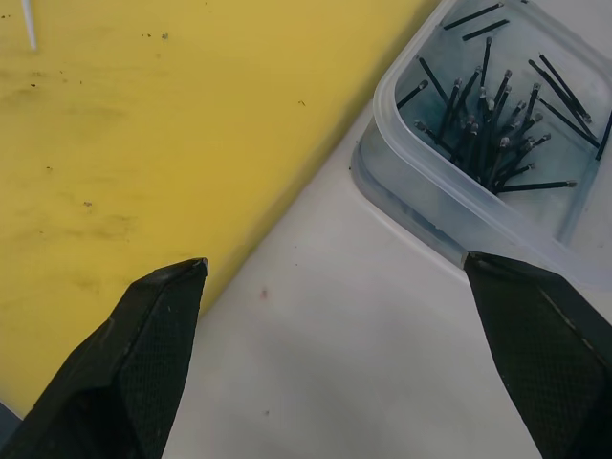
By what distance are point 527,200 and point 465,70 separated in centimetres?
8.6

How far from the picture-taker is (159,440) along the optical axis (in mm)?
70

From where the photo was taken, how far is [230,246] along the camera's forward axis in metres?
0.165

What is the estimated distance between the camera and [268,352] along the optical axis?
16.3cm

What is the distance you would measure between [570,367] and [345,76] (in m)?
0.178

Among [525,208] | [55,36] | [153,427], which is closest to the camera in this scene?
[153,427]

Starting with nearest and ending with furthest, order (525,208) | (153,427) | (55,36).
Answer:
(153,427), (55,36), (525,208)

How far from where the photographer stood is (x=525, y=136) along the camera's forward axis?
0.220 meters

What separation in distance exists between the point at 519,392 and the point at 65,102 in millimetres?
201

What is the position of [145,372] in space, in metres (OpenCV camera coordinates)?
(-0.028, 0.026, 0.065)

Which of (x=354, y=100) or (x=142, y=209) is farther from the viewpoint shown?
(x=354, y=100)

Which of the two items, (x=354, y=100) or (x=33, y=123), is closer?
(x=33, y=123)

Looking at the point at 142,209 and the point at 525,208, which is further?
the point at 525,208

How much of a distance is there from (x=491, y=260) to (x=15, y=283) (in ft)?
0.548

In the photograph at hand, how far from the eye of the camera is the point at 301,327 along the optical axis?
0.169 meters

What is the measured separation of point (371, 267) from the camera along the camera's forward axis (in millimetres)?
187

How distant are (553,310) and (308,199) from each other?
0.132m

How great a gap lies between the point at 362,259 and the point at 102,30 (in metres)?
0.172

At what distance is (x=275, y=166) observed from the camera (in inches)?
7.11

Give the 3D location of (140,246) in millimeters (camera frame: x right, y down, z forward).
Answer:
(-70, 8, 156)

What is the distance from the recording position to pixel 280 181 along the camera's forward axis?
0.179 meters

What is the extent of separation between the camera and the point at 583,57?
25.3cm

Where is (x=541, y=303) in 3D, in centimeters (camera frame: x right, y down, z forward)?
(4.5, 1.5, 7.0)
